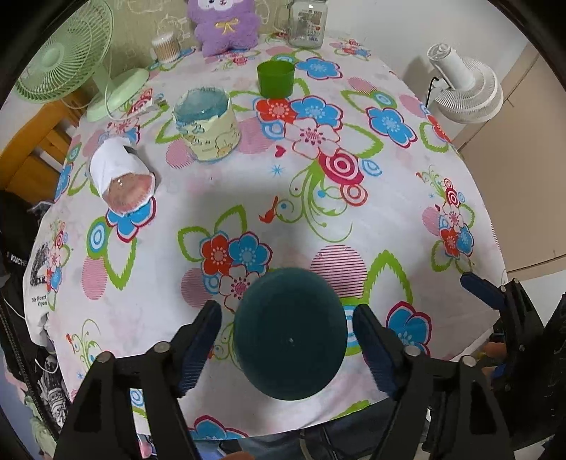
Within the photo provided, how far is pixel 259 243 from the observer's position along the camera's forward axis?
8.10 inches

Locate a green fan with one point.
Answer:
[63, 57]

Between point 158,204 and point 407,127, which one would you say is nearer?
point 158,204

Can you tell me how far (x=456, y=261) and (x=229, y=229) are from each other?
265mm

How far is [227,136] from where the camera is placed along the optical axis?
19.9cm

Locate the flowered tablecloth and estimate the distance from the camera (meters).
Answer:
(318,219), 0.212 meters

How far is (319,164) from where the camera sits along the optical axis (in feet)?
0.746

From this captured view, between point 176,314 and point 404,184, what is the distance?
29.0cm

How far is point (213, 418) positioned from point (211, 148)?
0.279 meters

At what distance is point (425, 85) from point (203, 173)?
89.4cm

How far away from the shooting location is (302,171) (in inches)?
8.87

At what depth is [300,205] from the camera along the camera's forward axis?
21.6 cm

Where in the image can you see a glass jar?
(305,23)

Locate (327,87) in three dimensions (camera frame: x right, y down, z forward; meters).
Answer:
(0.065, -0.248, 0.268)

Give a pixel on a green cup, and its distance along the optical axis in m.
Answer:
(275,79), 0.222 m

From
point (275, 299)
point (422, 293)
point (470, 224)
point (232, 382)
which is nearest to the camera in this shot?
point (275, 299)

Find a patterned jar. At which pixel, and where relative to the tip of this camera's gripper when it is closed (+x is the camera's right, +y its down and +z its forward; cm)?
(206,124), offset (-7.3, -14.9, 3.8)

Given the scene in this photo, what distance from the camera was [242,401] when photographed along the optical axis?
0.549 ft

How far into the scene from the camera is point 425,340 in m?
0.183

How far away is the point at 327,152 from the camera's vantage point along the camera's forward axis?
233 millimetres

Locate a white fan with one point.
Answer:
(463, 90)

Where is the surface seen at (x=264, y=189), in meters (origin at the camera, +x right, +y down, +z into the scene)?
(-0.021, -0.060, 0.219)

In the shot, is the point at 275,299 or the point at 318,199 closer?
the point at 275,299
